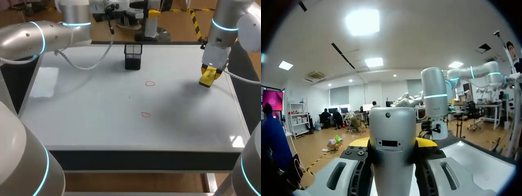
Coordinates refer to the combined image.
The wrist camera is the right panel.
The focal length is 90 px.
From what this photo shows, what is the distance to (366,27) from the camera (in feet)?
4.20

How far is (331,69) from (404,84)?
3.84m

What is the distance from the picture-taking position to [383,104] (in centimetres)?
479.3

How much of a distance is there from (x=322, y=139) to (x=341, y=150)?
54.06 inches

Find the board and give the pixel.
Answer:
(476, 164)

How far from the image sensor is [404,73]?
428.2 cm

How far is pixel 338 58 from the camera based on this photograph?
87.69 inches

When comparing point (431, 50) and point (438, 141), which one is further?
point (431, 50)

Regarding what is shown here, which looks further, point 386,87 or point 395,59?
point 386,87

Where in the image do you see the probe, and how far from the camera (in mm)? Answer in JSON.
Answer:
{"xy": [392, 123], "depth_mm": 74}

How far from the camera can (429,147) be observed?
7.3 cm

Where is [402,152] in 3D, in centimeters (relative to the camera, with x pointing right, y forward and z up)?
(0.9, 7.0, -5.0)

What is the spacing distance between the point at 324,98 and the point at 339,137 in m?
3.62

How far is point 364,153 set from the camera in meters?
0.07

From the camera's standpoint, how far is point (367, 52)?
2302 millimetres

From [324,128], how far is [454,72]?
18.315 ft

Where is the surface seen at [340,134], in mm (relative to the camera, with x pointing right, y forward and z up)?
(-2174, 3068, -1515)

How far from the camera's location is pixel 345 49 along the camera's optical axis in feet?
6.29

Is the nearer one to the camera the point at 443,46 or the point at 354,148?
the point at 354,148
